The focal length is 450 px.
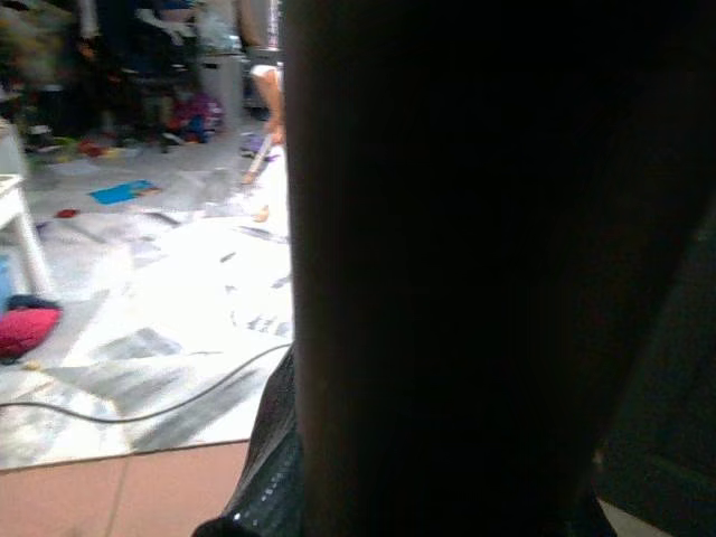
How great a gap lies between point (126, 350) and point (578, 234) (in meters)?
1.384

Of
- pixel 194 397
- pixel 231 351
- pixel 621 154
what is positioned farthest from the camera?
pixel 231 351

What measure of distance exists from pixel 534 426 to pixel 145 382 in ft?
4.123

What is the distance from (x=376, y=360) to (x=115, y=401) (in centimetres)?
123.0

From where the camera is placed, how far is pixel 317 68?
0.055 meters

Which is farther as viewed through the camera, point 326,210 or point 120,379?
point 120,379

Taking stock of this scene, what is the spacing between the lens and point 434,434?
6.2cm

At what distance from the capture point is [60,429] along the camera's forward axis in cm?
102.5

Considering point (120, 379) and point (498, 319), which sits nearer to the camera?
point (498, 319)

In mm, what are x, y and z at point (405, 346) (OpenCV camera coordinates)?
(7, 11, 61)

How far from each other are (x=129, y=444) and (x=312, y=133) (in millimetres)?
1139

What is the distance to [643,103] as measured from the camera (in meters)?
0.050

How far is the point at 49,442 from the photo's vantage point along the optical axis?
3.257 ft

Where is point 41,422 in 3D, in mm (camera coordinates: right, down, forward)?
(-715, 362, 1036)

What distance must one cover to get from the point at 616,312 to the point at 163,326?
4.694 ft

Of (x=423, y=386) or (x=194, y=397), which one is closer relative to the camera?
(x=423, y=386)

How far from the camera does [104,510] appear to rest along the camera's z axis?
0.873 metres

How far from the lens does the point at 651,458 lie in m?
0.853

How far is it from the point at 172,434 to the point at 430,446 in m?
1.111

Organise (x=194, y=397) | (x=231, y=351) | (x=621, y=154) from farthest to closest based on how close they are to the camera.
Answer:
(x=231, y=351) > (x=194, y=397) > (x=621, y=154)

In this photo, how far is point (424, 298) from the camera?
0.193 feet

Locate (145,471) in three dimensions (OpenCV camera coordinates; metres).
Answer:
(-0.436, 0.433, 0.944)

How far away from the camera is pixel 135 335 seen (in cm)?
130.4
